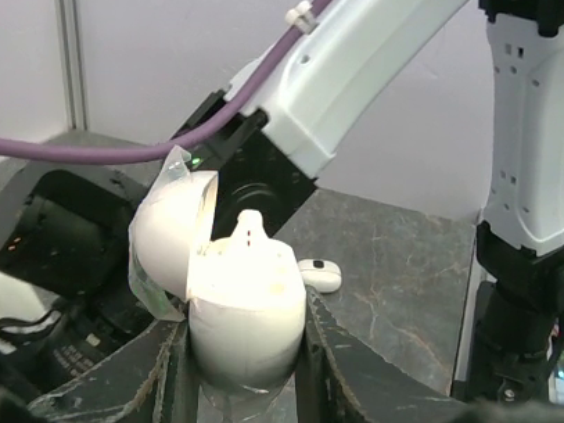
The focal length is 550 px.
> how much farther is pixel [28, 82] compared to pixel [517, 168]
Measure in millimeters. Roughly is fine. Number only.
467
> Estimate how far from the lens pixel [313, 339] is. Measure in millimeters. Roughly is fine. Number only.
107
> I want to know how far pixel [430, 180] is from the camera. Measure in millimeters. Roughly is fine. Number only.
830
